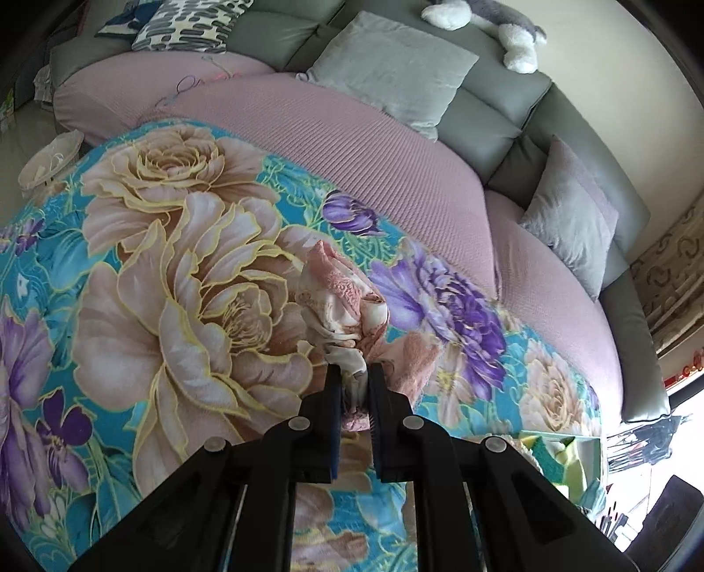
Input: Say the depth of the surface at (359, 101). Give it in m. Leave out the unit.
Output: 0.535
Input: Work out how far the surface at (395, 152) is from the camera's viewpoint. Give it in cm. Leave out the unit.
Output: 44.8
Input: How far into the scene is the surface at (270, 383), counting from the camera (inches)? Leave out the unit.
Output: 7.1
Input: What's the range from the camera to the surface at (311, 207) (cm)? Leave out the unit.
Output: 28.2
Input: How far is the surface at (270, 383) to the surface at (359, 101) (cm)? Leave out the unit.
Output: 66.4
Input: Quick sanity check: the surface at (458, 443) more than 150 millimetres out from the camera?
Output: no
